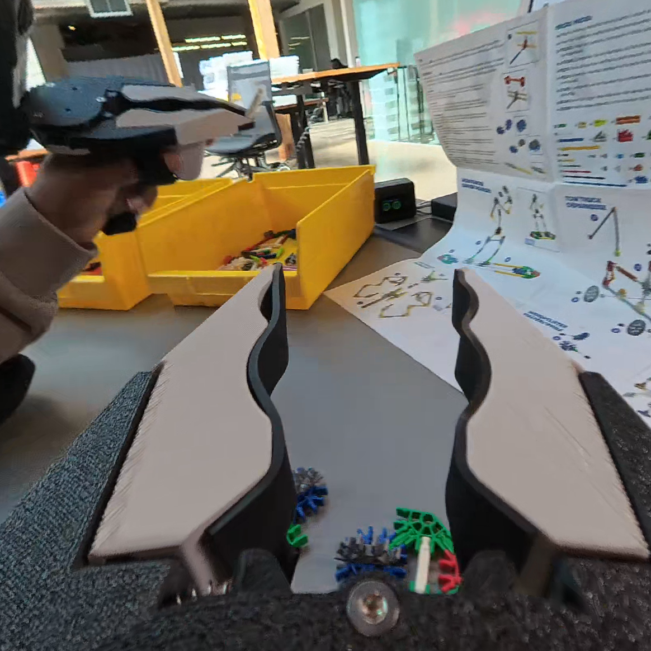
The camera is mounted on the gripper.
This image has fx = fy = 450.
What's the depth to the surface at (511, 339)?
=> 9.8 centimeters
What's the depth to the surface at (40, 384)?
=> 47.8 centimeters
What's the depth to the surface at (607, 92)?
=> 32.4 centimeters
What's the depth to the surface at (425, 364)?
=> 38.2 centimeters
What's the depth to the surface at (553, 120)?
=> 37.1 centimeters
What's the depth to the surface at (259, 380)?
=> 9.4 centimeters
